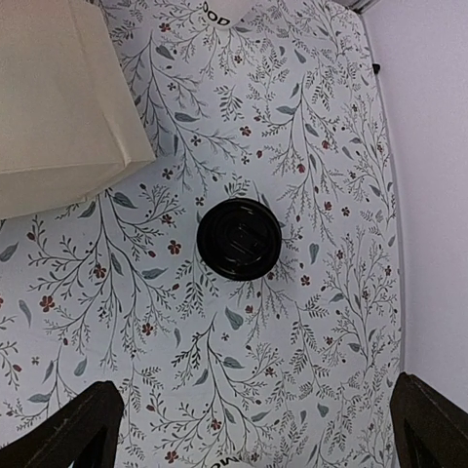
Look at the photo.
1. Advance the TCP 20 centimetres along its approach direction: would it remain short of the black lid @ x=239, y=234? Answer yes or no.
yes
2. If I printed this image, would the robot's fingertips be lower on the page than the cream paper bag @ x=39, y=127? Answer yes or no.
yes
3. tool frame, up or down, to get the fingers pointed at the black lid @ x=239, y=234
down
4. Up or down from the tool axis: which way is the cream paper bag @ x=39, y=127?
up
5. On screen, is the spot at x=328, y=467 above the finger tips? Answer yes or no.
no
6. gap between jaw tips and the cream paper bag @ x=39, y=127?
24 centimetres
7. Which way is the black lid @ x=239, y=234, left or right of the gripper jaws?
left
